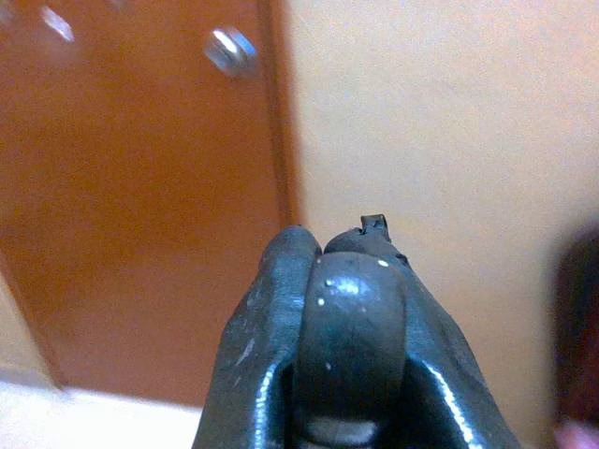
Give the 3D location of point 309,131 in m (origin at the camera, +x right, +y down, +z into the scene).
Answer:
(0.013, -0.144, 0.629)

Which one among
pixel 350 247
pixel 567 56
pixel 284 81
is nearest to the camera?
pixel 350 247

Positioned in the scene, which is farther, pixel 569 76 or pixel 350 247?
pixel 569 76

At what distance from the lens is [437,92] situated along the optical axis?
54.6 centimetres

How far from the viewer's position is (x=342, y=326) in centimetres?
5.7

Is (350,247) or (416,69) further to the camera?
(416,69)

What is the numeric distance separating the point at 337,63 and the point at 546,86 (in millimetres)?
286

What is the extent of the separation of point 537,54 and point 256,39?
15.07 inches

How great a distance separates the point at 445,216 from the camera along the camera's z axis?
0.634m

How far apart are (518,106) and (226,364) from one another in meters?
0.594

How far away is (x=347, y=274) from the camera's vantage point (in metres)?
0.060

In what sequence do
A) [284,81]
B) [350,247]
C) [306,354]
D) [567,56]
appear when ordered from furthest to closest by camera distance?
[284,81], [567,56], [350,247], [306,354]

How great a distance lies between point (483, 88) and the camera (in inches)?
20.82

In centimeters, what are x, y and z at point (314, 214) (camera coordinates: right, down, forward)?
(2.3, -0.8, 70.3)

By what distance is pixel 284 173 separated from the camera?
668mm

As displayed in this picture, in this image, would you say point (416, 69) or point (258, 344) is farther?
point (416, 69)

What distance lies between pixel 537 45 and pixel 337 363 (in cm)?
58.0

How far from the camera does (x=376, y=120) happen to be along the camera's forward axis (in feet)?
1.932

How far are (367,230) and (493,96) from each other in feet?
1.745

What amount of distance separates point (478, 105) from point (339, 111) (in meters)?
0.202

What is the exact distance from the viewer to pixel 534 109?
0.528m

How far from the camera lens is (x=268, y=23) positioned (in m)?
0.551

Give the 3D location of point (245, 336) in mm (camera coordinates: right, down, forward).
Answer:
(-9, 19, 62)
